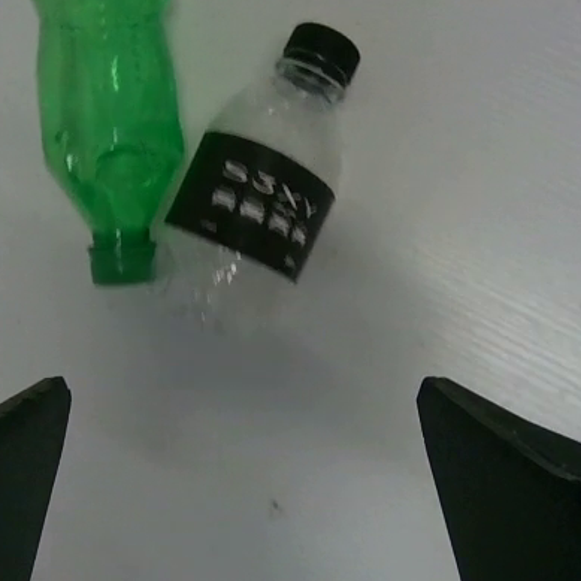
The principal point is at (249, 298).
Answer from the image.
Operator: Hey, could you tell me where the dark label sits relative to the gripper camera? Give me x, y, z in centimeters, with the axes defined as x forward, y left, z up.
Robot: (22.0, 0.1, 3.7)
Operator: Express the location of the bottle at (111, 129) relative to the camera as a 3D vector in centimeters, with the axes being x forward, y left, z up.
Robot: (25.5, 6.0, 7.4)
